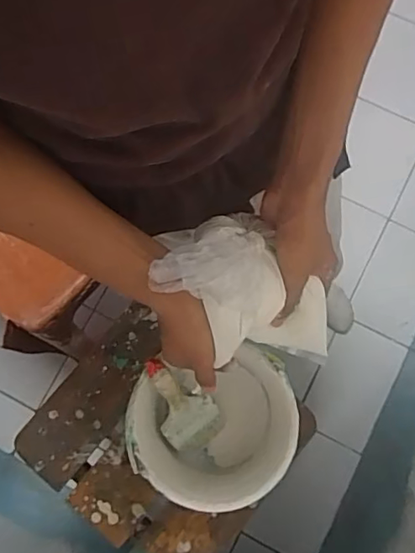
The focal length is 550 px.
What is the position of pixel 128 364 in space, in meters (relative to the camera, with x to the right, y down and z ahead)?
(-0.105, 0.117, 0.746)

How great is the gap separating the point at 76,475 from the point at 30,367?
74.1cm

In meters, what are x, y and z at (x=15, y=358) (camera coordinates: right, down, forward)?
(-0.487, 0.207, 1.414)

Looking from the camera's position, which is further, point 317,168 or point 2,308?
point 2,308

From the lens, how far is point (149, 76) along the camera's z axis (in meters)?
0.344

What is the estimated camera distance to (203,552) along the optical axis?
0.706 m

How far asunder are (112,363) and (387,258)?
96.9cm

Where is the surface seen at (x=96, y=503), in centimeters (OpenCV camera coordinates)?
(-14.1, 28.7, 71.7)

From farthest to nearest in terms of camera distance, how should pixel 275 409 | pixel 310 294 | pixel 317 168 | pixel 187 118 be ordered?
pixel 275 409
pixel 310 294
pixel 317 168
pixel 187 118

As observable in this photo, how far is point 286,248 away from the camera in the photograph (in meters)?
0.491

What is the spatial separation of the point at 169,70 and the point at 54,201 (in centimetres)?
15.2

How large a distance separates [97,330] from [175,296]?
3.286 feet

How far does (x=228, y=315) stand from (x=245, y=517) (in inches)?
13.43

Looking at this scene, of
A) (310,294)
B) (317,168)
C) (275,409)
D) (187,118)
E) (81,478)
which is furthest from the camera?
(81,478)

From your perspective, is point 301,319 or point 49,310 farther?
point 49,310

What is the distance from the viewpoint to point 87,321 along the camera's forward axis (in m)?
1.432

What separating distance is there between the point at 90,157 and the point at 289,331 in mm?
258

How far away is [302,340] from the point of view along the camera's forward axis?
555mm

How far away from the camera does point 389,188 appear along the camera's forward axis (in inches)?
59.24

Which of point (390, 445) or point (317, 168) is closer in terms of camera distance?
point (317, 168)

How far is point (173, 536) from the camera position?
2.317ft

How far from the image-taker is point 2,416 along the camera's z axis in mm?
1455

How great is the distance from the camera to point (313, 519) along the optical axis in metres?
1.367
